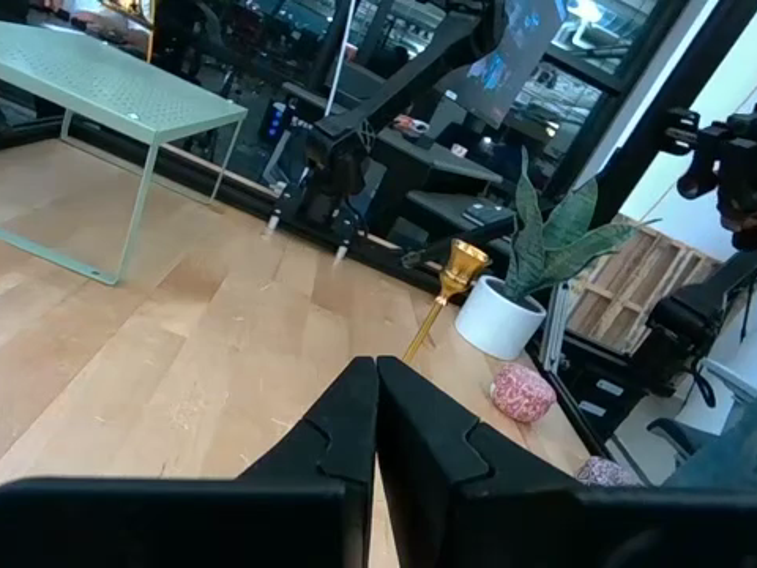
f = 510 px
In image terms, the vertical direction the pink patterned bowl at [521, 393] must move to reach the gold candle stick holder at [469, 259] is up.
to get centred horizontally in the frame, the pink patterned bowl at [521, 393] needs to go left.
